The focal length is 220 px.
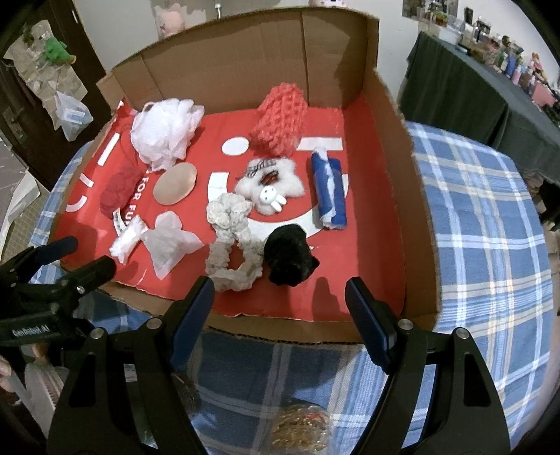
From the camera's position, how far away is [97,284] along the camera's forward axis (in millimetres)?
105

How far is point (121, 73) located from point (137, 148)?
0.15m

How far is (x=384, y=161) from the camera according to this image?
164mm

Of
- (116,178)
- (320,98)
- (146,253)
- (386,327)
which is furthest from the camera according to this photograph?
(320,98)

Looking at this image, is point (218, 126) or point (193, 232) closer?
point (193, 232)

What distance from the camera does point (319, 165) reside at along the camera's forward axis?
18.3 centimetres

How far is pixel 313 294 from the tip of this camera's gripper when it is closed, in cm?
3.6

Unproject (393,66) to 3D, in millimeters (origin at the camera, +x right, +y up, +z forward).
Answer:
(573, 782, 748)

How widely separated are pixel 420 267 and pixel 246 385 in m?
0.14

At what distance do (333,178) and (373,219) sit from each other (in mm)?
48

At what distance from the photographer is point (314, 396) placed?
116 millimetres

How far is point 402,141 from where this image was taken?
122mm

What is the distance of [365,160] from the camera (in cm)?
18.8

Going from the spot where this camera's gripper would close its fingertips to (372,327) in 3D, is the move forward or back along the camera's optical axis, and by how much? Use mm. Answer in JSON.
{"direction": "back", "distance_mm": 54}

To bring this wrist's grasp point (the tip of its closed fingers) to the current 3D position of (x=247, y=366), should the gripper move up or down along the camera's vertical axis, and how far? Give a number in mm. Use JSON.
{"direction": "down", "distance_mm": 68}

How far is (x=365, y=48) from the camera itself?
0.17 m

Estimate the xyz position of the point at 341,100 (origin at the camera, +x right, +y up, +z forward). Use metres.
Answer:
(0.080, 0.158, 0.237)

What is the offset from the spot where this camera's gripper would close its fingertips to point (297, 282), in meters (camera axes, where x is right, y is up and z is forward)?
(0.011, -0.001, 0.003)

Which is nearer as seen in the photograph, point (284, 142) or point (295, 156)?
point (284, 142)

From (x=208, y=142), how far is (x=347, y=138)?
166 mm

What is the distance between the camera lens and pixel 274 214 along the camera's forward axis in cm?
18.6

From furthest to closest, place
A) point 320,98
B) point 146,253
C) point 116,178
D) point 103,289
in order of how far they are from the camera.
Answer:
point 320,98 → point 116,178 → point 146,253 → point 103,289

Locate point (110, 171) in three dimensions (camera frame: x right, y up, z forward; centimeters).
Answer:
(-23.1, 7.2, 22.6)

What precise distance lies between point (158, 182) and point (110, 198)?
67 mm

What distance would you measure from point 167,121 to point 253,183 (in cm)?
12.5

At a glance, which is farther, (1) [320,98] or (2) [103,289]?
(1) [320,98]

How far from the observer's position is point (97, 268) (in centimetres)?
10.9
